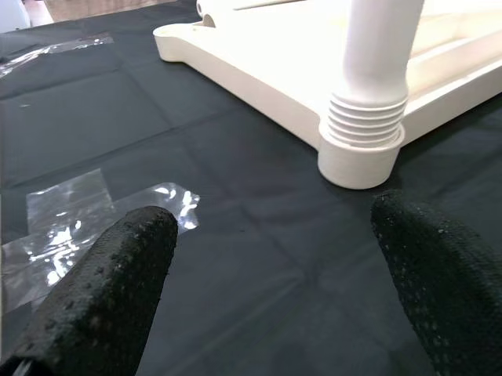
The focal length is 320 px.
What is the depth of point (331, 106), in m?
0.212
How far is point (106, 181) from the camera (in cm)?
27.1
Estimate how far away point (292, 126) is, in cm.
28.8
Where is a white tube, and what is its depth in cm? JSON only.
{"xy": [361, 131], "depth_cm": 20.4}
